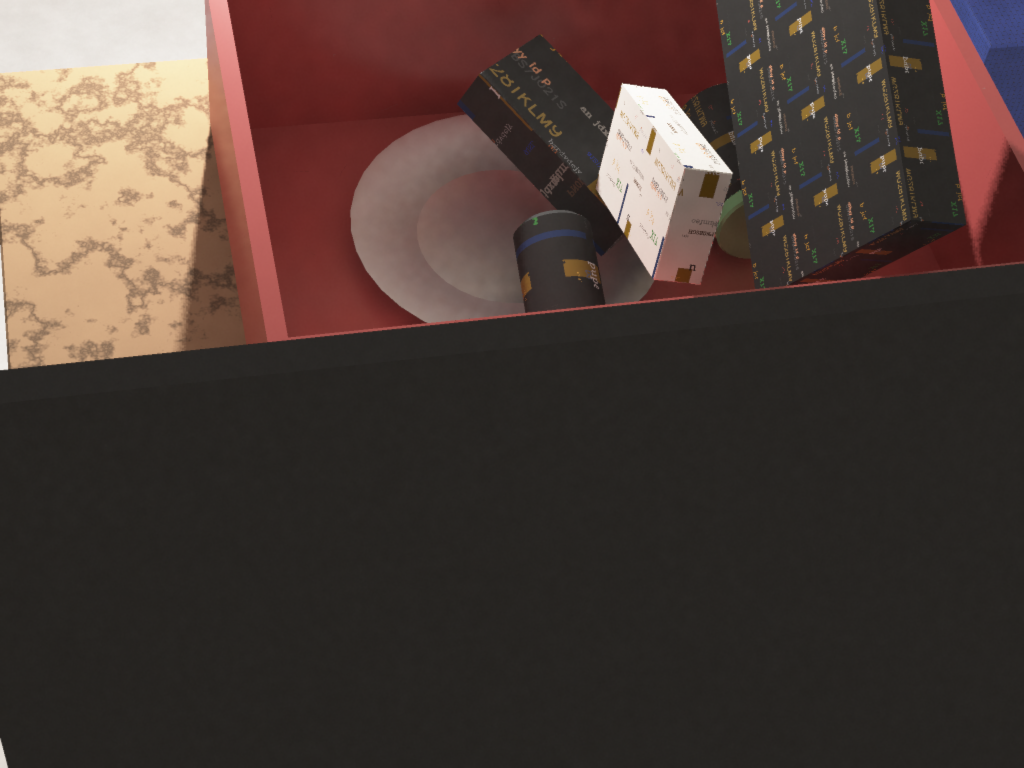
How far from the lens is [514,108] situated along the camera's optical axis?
146.8cm

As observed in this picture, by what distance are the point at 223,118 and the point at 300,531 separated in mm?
518

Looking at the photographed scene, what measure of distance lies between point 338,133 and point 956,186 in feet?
1.812

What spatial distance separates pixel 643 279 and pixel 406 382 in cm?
61.2

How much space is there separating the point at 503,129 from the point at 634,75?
20.5 centimetres

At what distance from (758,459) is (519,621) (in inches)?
7.48

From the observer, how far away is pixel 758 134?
4.754ft

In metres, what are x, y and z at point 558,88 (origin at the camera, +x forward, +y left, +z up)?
(1.505, -0.038, 0.240)

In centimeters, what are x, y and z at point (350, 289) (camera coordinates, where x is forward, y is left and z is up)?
(149.0, 13.0, 7.6)

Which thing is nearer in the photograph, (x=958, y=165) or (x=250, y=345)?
(x=250, y=345)

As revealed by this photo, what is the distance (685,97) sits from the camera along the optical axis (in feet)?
5.474

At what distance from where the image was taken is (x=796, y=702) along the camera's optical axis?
130.5 cm

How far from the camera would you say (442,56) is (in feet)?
5.161

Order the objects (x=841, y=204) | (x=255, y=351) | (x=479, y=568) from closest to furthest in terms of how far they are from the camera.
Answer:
(x=255, y=351) → (x=479, y=568) → (x=841, y=204)

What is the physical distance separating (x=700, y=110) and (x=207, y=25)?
0.412m

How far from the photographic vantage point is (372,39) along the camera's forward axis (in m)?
1.541

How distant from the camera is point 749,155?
1459mm

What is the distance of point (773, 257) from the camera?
142.7cm

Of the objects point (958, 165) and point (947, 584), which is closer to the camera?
point (947, 584)

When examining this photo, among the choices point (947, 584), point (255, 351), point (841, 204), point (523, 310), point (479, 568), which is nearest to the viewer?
point (255, 351)

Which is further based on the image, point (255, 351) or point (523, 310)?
point (523, 310)

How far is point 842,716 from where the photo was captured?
1.340 m

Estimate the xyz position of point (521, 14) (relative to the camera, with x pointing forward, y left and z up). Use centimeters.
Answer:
(155.5, -0.8, 31.1)
